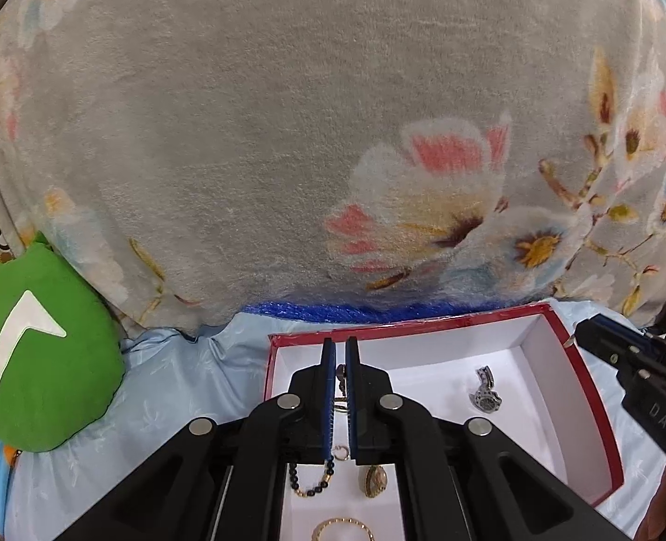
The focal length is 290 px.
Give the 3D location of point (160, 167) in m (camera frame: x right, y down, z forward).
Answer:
(-0.158, -0.094, 0.216)

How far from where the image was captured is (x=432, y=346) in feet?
0.993

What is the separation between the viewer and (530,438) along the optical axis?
234 millimetres

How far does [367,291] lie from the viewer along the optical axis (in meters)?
0.348

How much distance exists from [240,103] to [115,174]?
14.7cm

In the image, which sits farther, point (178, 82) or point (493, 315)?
point (493, 315)

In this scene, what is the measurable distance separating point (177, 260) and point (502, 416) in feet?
1.379

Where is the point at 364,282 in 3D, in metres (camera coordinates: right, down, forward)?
(0.037, 0.014, 0.337)

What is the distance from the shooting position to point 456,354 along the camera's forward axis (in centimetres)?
32.0

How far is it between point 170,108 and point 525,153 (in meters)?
0.313

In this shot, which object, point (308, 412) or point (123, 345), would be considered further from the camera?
point (123, 345)

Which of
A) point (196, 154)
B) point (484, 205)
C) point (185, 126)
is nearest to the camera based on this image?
point (185, 126)

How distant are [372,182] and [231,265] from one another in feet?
0.589

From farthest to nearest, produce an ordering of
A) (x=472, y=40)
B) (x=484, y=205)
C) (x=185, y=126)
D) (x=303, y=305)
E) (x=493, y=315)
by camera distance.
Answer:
1. (x=303, y=305)
2. (x=493, y=315)
3. (x=484, y=205)
4. (x=185, y=126)
5. (x=472, y=40)

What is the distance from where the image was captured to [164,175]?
22.2 centimetres

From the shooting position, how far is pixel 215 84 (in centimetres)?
17.0

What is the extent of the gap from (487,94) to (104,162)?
0.346 metres

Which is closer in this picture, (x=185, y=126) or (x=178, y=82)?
(x=178, y=82)

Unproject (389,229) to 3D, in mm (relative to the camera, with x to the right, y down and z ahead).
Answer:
(55, -41, 276)

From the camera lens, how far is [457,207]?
254 millimetres

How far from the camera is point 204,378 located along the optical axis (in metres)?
0.310

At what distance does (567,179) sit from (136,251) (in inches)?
19.17

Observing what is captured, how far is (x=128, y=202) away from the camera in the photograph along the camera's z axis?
23.3 centimetres
